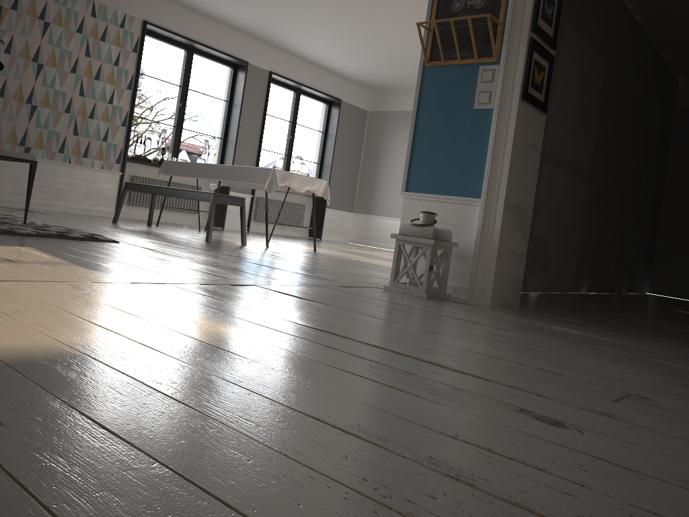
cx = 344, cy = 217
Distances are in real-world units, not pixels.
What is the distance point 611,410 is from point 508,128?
223cm

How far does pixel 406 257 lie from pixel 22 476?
9.11ft

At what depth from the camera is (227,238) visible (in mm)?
6582

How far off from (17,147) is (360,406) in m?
6.93

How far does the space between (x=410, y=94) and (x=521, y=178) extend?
794 centimetres

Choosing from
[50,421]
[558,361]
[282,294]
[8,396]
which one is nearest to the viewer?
[50,421]

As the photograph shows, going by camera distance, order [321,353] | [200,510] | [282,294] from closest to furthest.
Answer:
[200,510], [321,353], [282,294]

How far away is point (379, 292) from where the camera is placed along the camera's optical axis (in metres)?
3.22

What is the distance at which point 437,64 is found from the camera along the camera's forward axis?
3.72 m

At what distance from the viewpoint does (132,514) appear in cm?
62

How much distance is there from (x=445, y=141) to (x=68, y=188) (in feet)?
17.8

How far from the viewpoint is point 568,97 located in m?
5.13

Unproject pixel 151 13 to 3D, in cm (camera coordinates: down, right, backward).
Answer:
(-272, -258, -792)

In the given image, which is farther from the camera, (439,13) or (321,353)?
(439,13)

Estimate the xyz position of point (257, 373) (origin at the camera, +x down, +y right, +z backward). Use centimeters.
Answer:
(33, -18, -124)

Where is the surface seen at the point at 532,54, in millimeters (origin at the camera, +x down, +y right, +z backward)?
(-933, 1073, -3396)

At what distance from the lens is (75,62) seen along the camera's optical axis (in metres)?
7.22

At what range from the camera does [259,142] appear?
9.62 metres

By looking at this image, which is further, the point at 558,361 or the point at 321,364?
the point at 558,361

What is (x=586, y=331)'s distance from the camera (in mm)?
2774

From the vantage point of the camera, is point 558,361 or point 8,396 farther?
point 558,361

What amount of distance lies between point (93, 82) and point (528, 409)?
7.39 m

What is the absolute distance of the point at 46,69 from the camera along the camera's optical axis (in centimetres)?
697
